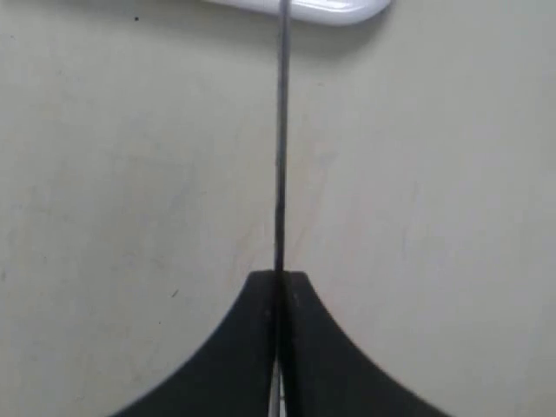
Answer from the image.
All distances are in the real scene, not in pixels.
The distance from point (548, 294) to point (167, 20) is 237 millimetres.
Between point (391, 195) and point (230, 278), the distance is 92 millimetres.
Point (548, 294) has a depth from the camera of 226 millimetres.
Point (35, 328) is at a depth of 216 millimetres.
Measured from the camera, point (26, 228) is 210 millimetres away.
Along the camera's viewing axis, point (391, 195) is 216 millimetres out.
The distance between the camera and point (514, 308) comes out to 227 millimetres.
